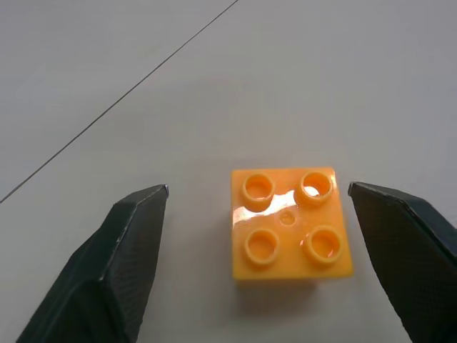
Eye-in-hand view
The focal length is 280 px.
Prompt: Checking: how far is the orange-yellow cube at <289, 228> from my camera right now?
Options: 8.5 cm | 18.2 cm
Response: 8.5 cm

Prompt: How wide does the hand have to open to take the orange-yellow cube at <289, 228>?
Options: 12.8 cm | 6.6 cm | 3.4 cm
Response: 3.4 cm

